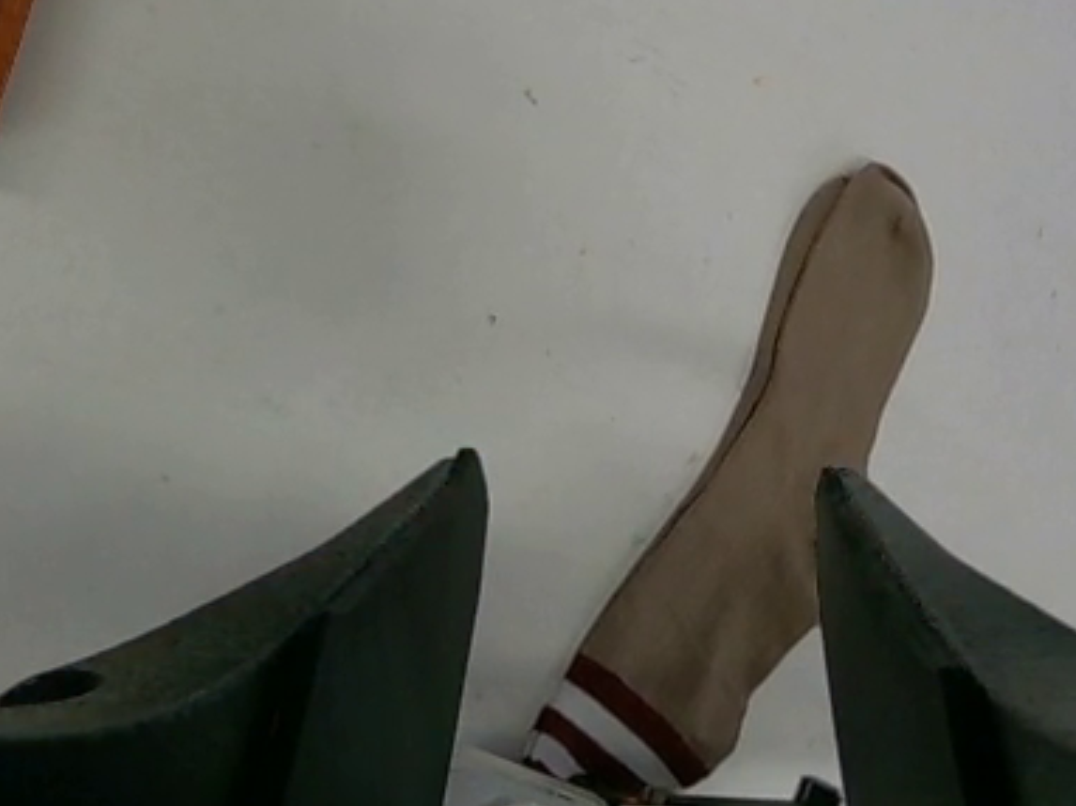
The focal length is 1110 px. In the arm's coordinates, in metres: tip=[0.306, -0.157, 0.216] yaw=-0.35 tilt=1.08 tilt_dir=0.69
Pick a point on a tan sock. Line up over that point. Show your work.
Tan sock: at (711, 607)
Going straight down, the gripper lands at: (162, 404)
Offset right in the image ≈ 0.204 m
Offset up in the image ≈ -0.087 m
Image right, in the arm's axes = (cos(yaw), sin(yaw)) = (cos(-0.35), sin(-0.35)) = (0.939, -0.343)
Image up, in the arm's axes = (-sin(yaw), cos(yaw)) = (0.343, 0.939)
Move = offset right × image right + offset up × image up = 0.204 × (0.939, -0.343) + (-0.087) × (0.343, 0.939) = (0.162, -0.152) m
New position = tip + move = (0.306, -0.157) + (0.162, -0.152) = (0.468, -0.309) m
Distance to move = √(0.162² + (-0.152)²) = 0.222 m
Lined up before moving (within 0.02 m)? 0.222 ≥ 0.02, so no
